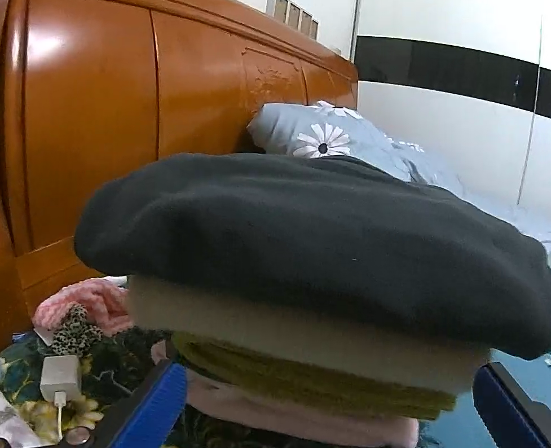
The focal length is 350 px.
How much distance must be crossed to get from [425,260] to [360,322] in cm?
5.9

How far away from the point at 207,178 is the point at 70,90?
313mm

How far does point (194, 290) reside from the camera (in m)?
0.253

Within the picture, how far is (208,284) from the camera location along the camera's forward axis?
0.237 m

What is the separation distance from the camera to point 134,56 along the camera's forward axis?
1.668 feet

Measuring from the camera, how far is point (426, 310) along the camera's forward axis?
0.199 meters

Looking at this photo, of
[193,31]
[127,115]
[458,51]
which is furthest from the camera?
[458,51]

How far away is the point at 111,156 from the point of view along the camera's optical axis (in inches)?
20.07

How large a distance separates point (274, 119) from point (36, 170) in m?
0.514

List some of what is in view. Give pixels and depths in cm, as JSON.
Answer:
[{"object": "dark charcoal folded garment", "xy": [321, 246], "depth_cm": 22.0}, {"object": "wooden headboard", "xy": [84, 100], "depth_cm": 43.9}]

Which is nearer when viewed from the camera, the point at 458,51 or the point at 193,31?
the point at 193,31

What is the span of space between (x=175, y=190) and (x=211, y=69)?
51.7cm

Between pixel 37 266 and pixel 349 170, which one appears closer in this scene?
pixel 349 170

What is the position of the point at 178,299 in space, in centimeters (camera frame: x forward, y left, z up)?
(25.9, 7.7, -5.7)

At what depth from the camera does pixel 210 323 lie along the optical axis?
25.8 cm

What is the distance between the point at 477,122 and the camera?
160.9 cm

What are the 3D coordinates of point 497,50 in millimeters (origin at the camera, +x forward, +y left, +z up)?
(1455, -1169, 1009)

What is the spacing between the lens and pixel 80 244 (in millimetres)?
257
